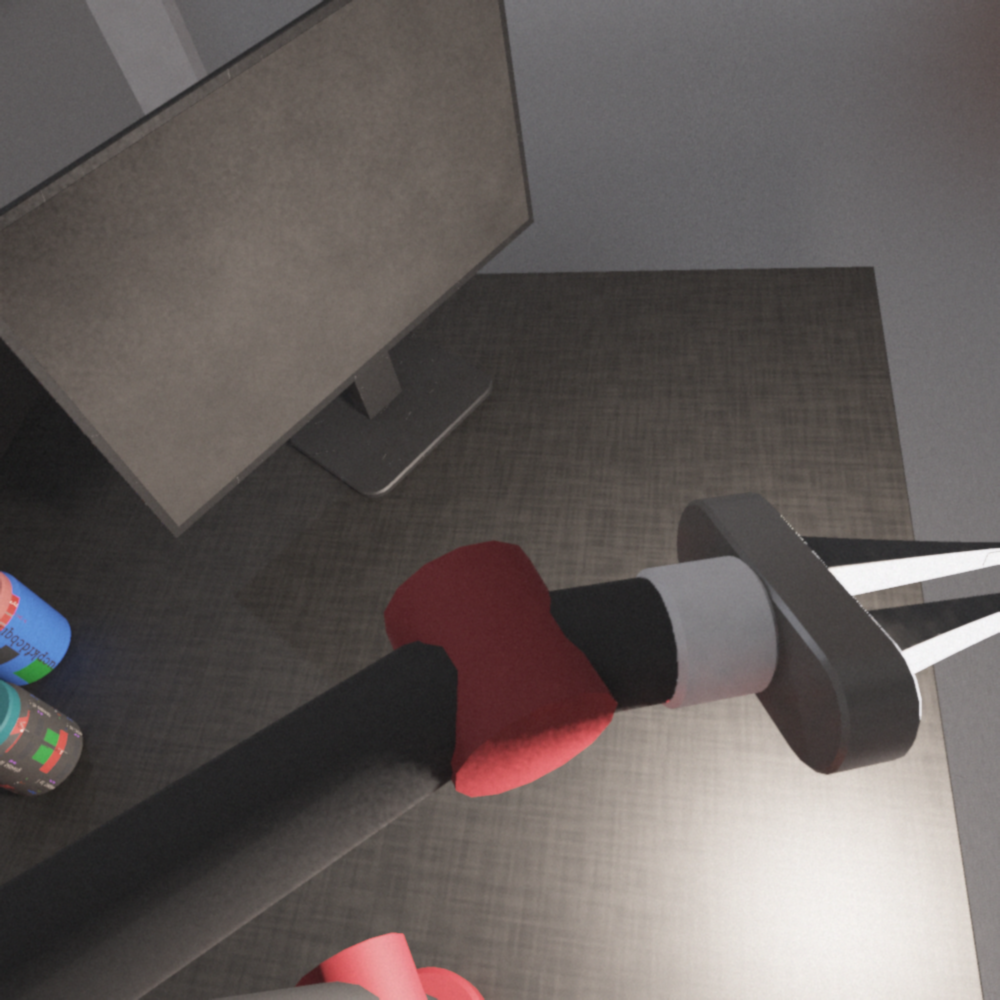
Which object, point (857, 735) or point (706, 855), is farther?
point (706, 855)

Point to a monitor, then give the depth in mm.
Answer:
[277,254], 776 mm

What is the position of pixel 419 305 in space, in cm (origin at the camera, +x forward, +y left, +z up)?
(96.4, 9.3, 22.4)

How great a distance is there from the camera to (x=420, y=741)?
30.7cm

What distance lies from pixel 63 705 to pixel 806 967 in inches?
28.89

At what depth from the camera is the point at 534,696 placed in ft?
1.00

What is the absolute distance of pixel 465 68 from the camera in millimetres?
843

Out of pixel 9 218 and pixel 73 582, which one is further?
pixel 73 582

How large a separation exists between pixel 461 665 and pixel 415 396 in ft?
2.41

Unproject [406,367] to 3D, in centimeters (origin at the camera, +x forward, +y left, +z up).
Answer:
(105.4, 11.8, 16.7)

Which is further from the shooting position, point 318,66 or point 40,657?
point 40,657

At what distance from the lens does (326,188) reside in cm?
78.3

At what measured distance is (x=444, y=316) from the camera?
1112 mm

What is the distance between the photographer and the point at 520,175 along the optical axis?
99.0 centimetres

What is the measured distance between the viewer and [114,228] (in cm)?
64.7

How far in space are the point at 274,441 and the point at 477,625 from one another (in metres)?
0.62

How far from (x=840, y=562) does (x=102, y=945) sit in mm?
333

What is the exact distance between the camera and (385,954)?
19.72 inches
